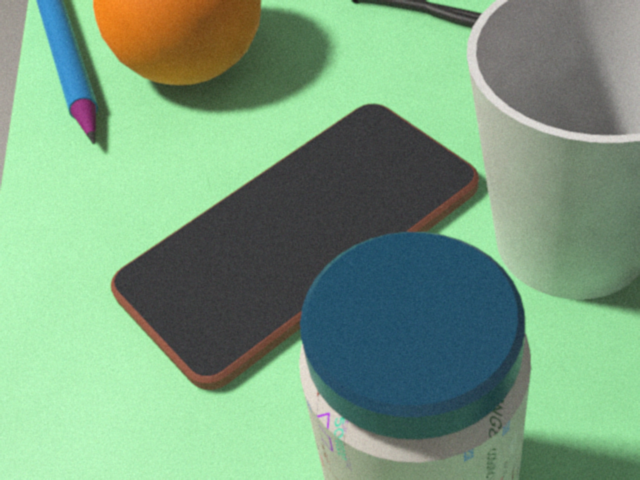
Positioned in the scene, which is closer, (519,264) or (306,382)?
(306,382)

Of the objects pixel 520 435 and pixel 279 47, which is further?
pixel 279 47

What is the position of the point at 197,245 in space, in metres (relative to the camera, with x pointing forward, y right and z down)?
(0.392, -0.051, 0.002)

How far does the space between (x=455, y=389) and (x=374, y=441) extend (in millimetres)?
27

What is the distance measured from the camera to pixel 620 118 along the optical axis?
368mm

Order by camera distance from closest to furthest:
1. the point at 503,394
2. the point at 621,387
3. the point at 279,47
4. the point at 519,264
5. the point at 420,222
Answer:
the point at 503,394 → the point at 621,387 → the point at 519,264 → the point at 420,222 → the point at 279,47

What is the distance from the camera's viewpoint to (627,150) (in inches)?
11.25

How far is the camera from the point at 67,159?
0.446 meters

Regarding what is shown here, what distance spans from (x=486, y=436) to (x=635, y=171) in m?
0.109

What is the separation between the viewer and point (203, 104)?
1.511ft

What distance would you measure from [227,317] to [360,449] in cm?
14.1

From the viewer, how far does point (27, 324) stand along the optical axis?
15.21 inches

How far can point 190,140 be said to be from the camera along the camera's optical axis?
445 millimetres

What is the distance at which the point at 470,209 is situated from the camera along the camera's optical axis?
400 mm

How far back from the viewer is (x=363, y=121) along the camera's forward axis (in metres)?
0.429

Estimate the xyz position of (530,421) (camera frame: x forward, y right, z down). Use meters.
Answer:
(0.334, 0.074, 0.064)

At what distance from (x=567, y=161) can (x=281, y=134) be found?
0.176 metres
